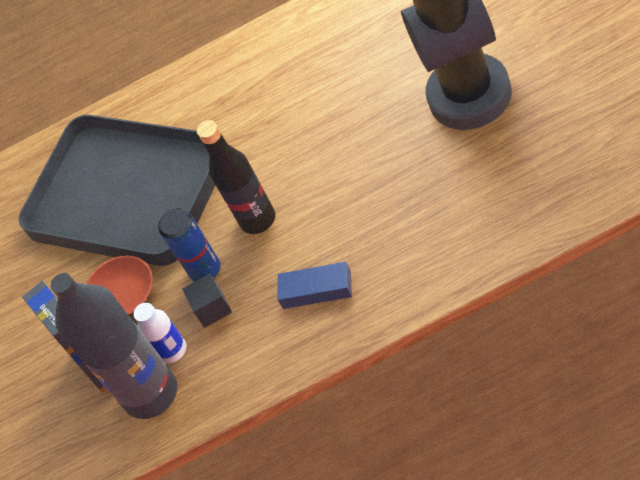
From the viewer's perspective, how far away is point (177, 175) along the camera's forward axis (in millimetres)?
2350

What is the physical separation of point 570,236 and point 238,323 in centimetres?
50.2

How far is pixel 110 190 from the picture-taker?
2.37m

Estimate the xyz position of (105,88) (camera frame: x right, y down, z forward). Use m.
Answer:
(-0.509, -0.359, 3.460)

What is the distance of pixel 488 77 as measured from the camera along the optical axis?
2.22 metres

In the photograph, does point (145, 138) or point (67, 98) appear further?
point (67, 98)

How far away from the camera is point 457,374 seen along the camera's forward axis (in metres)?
2.78

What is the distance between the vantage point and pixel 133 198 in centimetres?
235.0

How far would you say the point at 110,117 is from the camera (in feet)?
8.09

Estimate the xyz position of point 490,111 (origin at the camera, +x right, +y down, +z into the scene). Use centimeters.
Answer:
(25.9, -19.5, 221.2)

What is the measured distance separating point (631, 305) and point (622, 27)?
677 millimetres

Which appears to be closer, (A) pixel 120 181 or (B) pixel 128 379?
(B) pixel 128 379

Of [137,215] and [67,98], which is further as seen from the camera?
[67,98]

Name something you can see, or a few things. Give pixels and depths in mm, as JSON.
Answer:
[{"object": "block", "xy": [314, 285], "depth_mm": 2128}, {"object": "tray", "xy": [117, 187], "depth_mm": 2372}]

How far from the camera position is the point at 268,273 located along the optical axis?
7.208ft

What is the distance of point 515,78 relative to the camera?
2269 mm

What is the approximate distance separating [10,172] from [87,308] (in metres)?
0.62

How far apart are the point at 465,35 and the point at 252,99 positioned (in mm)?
445
